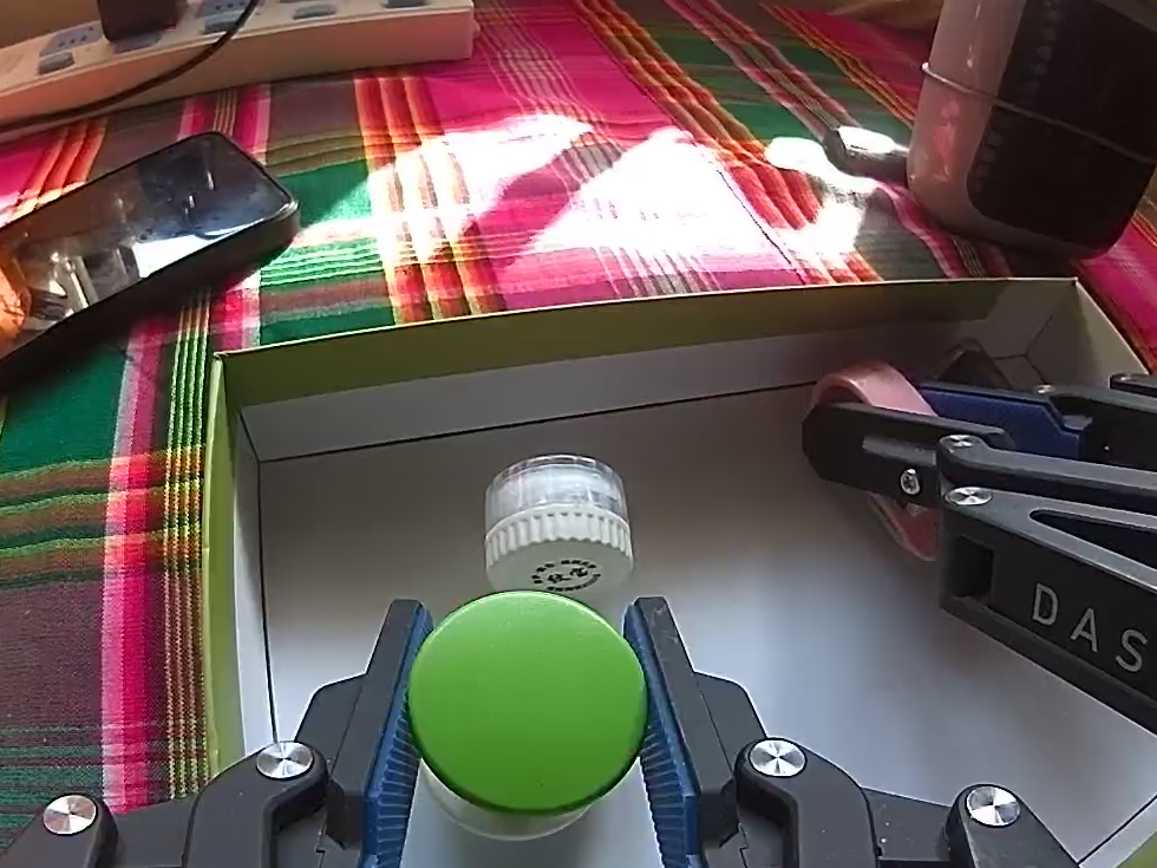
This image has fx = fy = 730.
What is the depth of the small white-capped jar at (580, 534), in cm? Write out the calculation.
Actual size ≈ 2.7 cm
Edges: (484, 510), (632, 547)
Size in the image = √((632 − 484)² + (547 − 510)²) = 153 px
Distance = focal length × actual size ÷ size in the image = 730 × 2.7 ÷ 153 = 12.9 cm
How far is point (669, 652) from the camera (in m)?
0.100
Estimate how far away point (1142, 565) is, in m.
0.073
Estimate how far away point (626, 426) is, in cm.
17.1
